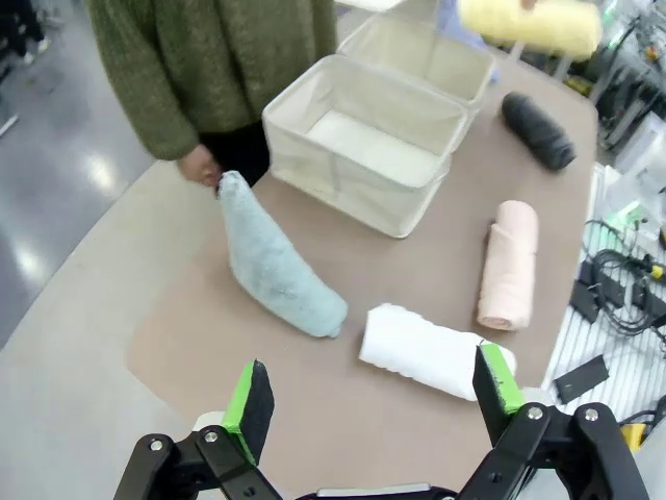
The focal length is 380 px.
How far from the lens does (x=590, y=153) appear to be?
2.484 feet

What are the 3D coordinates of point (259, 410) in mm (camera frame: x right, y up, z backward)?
(-24, -54, -120)

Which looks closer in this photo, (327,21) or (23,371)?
(327,21)

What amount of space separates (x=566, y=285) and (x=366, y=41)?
2.118 feet

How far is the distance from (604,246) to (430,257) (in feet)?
1.93

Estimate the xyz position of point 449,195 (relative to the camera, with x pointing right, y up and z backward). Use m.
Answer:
(0.220, 0.109, -0.671)

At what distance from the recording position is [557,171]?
71.8cm

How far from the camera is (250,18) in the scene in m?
0.51

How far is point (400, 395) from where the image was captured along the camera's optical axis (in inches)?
20.15

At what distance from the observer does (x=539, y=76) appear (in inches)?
35.15

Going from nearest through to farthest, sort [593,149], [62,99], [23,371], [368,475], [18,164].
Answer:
1. [368,475]
2. [593,149]
3. [23,371]
4. [18,164]
5. [62,99]

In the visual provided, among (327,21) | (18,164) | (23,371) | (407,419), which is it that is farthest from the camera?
(18,164)

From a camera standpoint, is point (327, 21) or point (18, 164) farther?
point (18, 164)

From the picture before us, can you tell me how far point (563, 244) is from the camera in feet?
2.09

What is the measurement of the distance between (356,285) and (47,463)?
5.296 feet

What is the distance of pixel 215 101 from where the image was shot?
61.7 centimetres

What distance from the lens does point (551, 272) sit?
0.61 m

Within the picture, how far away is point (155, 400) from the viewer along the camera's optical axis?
1287 millimetres

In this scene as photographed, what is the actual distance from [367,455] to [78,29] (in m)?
3.99

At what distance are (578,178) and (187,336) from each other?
2.794ft

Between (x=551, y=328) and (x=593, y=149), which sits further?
(x=593, y=149)

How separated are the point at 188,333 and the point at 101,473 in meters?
1.19

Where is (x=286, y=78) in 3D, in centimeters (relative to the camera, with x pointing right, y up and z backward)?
(-8.2, 33.1, -65.8)
